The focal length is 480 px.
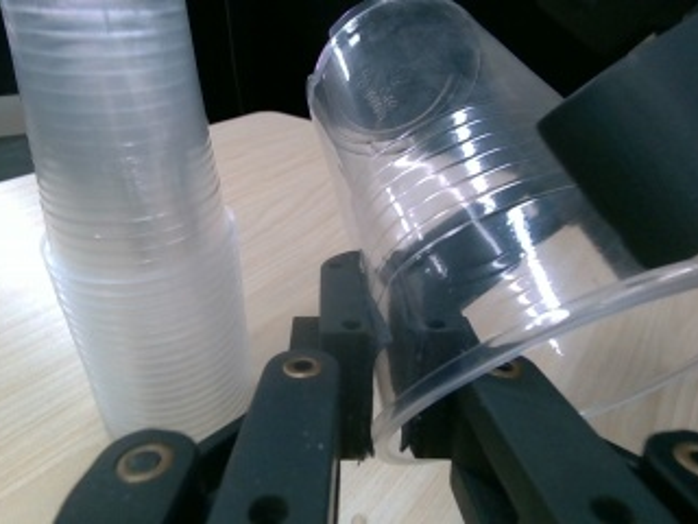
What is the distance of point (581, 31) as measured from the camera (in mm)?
157

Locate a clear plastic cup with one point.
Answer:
(478, 219)

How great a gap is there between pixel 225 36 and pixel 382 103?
131.6cm

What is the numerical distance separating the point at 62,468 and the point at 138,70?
6.55 inches

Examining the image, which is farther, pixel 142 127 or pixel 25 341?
pixel 25 341

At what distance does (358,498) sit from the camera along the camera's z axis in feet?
0.629

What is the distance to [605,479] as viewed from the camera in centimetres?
5.0

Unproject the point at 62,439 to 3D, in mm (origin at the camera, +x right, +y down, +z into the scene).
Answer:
(-129, 80, 206)

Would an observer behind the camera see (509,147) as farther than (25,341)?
No

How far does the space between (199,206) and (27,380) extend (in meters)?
0.155

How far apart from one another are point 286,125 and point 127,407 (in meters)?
0.478

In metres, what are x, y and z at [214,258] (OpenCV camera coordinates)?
(-0.050, -0.001, 0.174)

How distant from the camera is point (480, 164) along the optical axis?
0.281 ft

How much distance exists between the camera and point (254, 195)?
0.429 meters

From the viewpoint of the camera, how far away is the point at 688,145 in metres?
0.059

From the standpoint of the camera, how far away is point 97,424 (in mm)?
214

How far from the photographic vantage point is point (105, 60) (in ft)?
0.427
